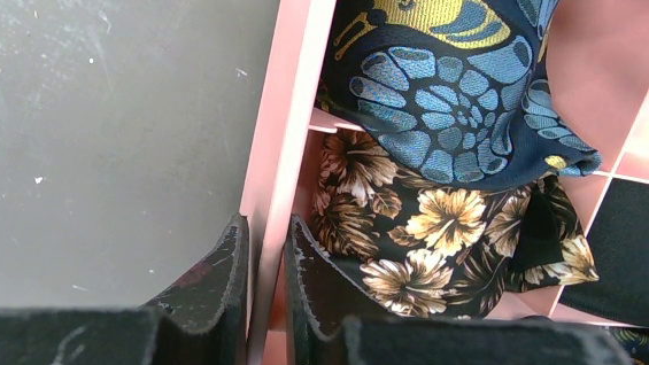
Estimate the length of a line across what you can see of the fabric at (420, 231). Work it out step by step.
Actual size ≈ 10.8 cm
Edges: (313, 208), (595, 271)
Size in the image = √((595 − 313)² + (271 − 208)²) = 289 px
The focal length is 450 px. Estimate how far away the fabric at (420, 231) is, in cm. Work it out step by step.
Depth = focal length × actual size ÷ size in the image = 450 × 10.8 ÷ 289 = 16.8 cm
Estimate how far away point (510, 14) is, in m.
0.149
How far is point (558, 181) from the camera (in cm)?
18.2
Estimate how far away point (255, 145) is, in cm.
18.9
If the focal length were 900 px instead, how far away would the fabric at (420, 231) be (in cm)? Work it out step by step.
Depth = focal length × actual size ÷ size in the image = 900 × 10.8 ÷ 289 = 33.6 cm
